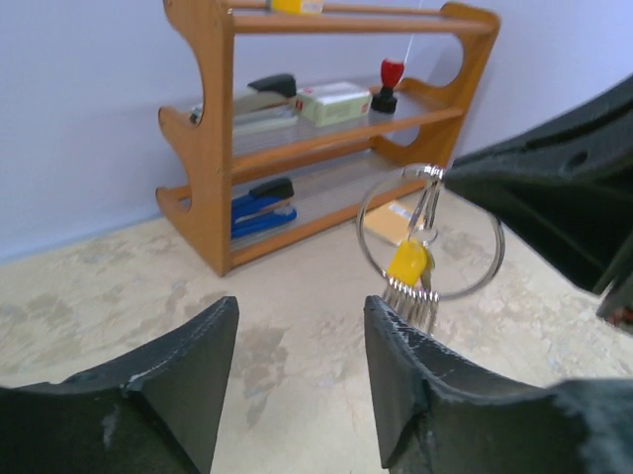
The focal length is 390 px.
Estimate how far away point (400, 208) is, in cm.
66.6
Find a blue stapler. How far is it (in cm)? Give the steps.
Pixel: (251, 217)
Endpoints: (254, 188), (268, 229)
Size in pixels = √((268 − 254)² + (229 − 188)²) = 43 px
Actual size ≈ 6.4 cm
Depth = focal length × actual size ÷ size in pixels = 390 × 6.4 ÷ 43 = 58.0 cm
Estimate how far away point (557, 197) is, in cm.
14.1
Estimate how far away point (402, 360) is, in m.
0.087
